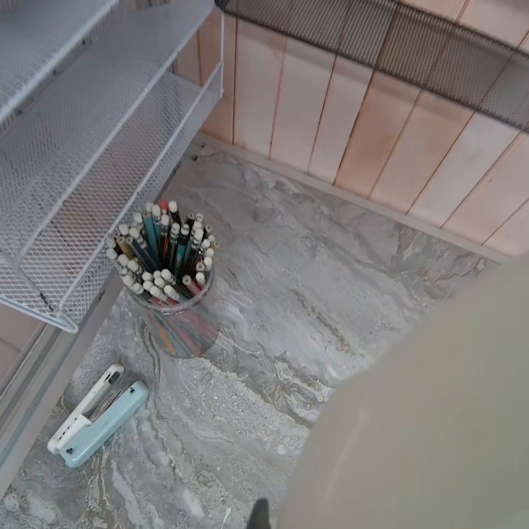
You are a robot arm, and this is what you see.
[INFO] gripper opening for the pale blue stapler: 4.9cm.
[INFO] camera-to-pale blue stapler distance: 39.9cm.
